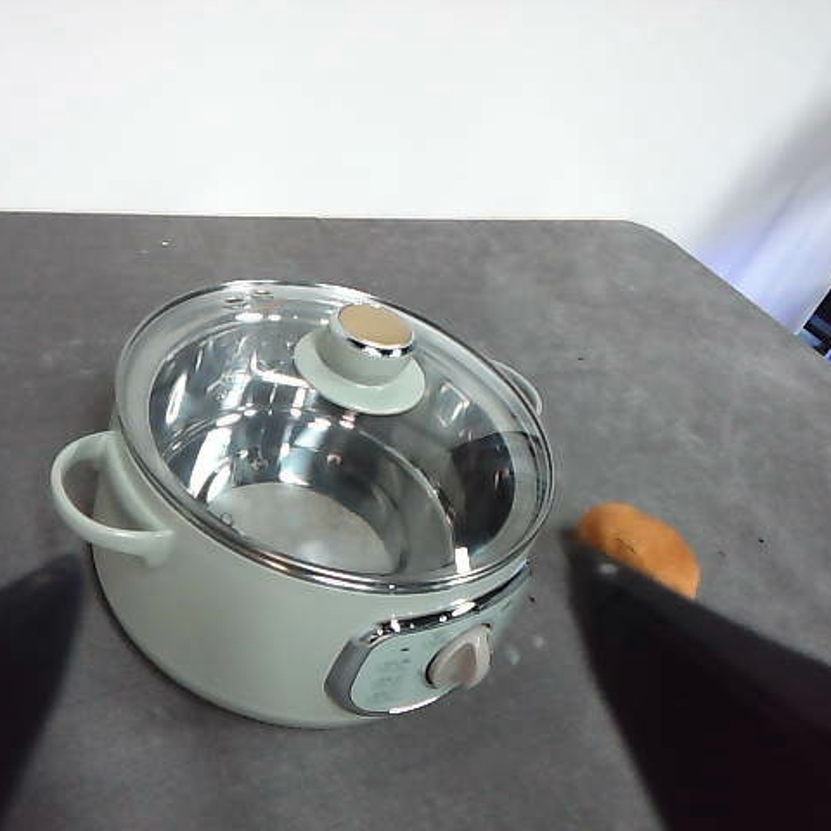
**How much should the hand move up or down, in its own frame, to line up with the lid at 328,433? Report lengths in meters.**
0.124 meters down

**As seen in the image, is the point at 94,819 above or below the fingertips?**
below

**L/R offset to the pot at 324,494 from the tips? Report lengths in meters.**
0.002 meters left

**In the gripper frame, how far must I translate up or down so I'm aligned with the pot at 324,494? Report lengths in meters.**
0.173 meters down

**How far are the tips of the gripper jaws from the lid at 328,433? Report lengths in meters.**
0.395 meters

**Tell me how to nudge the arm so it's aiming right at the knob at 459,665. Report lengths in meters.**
0.063 meters right, then 0.171 meters down

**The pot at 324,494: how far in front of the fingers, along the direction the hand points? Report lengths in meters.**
0.384 meters

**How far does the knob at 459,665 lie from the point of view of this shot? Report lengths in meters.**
0.375 meters

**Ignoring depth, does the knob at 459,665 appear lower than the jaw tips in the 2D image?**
yes

